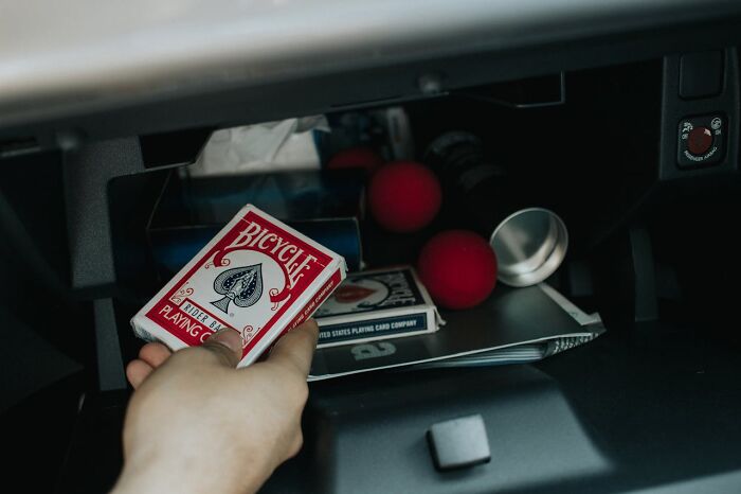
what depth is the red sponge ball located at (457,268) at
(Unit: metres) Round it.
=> Around 0.63 m.
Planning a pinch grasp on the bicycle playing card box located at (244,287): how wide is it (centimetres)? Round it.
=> Around 6 cm.
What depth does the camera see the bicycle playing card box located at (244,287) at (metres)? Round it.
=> Around 0.58 m.
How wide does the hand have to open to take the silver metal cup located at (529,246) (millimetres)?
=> Around 52 mm.
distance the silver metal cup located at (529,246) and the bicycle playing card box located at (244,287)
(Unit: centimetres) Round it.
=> Around 19 cm.
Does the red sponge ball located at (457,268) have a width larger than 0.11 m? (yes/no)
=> No.
